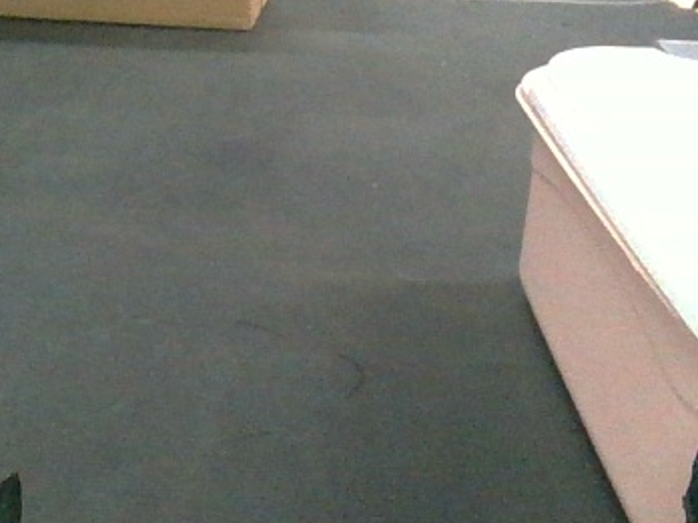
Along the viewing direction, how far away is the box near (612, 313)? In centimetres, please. That's 38.3 cm.
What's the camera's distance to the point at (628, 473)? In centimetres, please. Roughly 36.8 cm.
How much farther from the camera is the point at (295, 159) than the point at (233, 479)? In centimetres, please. 36.9 cm more distance.
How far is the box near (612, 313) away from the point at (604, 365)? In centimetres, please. 2.9 cm
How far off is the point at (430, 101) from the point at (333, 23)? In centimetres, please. Straight line: 38.4 cm.
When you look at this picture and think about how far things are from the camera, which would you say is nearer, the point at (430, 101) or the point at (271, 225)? The point at (271, 225) is nearer.
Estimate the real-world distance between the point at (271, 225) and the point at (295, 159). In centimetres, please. That's roughly 14.2 cm.
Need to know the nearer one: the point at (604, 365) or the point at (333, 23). That's the point at (604, 365).
